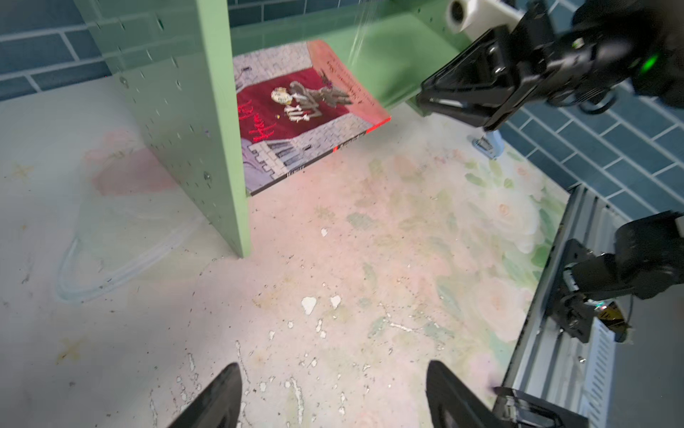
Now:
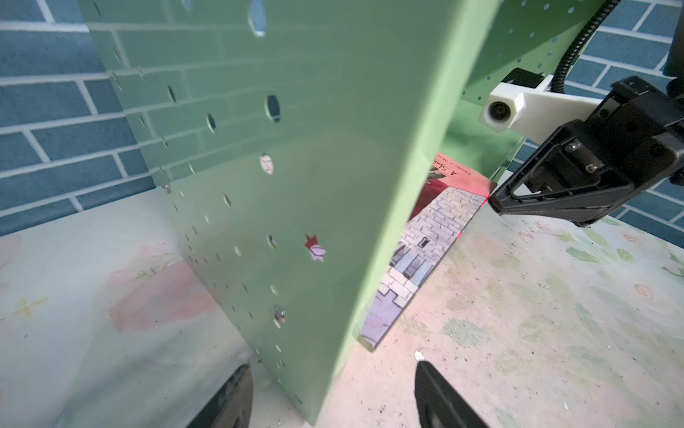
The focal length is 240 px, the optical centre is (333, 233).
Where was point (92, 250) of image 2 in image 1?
[63, 130]
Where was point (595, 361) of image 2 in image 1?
[442, 246]
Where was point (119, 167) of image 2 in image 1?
[69, 48]
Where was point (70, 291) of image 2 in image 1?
[54, 162]
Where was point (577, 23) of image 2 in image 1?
out of view
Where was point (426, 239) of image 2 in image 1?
[310, 145]
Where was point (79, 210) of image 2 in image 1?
[37, 90]
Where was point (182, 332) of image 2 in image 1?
[152, 200]
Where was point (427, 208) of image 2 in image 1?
[322, 126]
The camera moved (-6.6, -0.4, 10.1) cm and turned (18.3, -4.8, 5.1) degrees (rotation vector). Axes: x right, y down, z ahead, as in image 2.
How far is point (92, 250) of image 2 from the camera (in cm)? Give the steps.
Match in image 1: (63, 130)
Lens distortion: small
Corrected for the turn = (63, 130) rotated by (-18.3, 4.8, -5.1) degrees = (115, 236)
Parallax in x = 115 - 92 = 23 px
Pixels from centre = 115 - 333 = -218 px
Depth = (focal length * move right - pixels from centre * move ahead) / parallax = (240 * (-6.6) - (-218) * 10.1) / 23 = (-1584 - (-2201.8)) / 23 = 617.8 / 23 = 26.9 cm
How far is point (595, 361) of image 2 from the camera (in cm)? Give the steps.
Match in image 1: (442, 246)
Lens distortion: small, but non-square pixels can throw off triangulation
Estimated depth: about 26.2 cm
